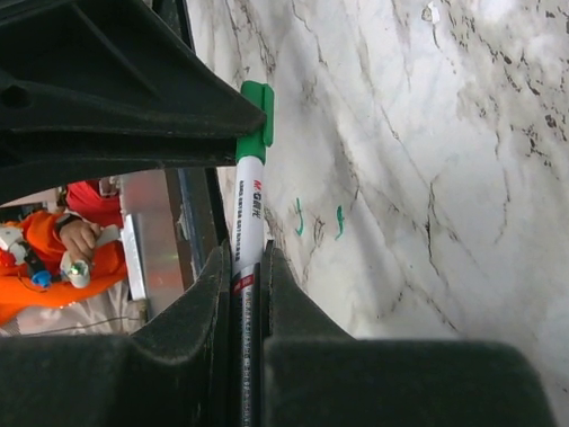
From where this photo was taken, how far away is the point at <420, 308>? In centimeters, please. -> The distance between the lens and the point at <420, 308> is 14.9 cm.
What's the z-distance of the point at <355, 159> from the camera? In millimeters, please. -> The point at <355, 159> has a depth from the camera of 172 mm.
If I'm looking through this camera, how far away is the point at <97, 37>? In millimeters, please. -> The camera is separated from the point at <97, 37> by 153 mm.
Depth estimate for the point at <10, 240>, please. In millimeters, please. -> Seen from the camera, the point at <10, 240> lies at a depth of 931 mm.
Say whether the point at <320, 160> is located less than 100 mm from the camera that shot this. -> Nope.
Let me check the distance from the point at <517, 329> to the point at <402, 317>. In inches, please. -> Straight-line distance, the point at <517, 329> to the point at <402, 317>: 1.8 in.
